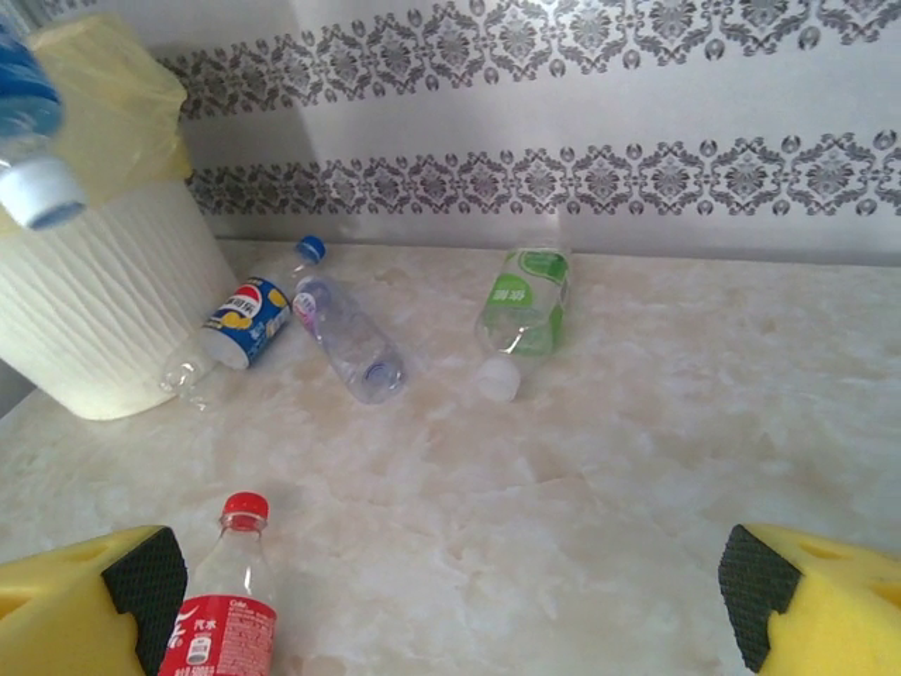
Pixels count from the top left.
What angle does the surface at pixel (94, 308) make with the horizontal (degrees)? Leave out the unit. 86
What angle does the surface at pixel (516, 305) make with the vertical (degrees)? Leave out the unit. 78
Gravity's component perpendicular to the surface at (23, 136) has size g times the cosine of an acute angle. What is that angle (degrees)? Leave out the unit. 83
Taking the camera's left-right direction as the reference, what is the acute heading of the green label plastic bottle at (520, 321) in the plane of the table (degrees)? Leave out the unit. 67
